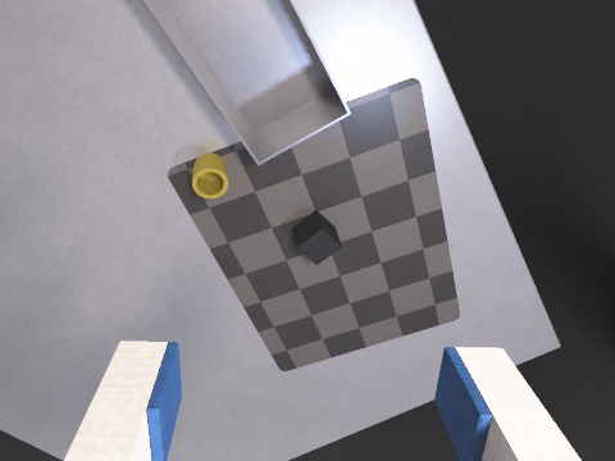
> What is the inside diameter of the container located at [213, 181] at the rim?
Roughly 0.028 metres.
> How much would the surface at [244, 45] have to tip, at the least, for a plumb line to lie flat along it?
Roughly 90°.
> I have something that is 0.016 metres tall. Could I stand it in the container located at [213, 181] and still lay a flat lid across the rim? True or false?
True.
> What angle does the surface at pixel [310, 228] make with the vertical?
Roughly 1°.
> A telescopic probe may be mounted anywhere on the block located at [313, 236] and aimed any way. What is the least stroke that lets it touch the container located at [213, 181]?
Roughly 0.110 metres.
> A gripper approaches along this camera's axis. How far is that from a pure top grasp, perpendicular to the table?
Roughly 39°.
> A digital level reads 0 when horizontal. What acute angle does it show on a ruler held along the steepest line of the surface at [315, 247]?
Roughly 0°.
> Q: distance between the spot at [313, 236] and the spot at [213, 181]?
Roughly 0.128 metres.
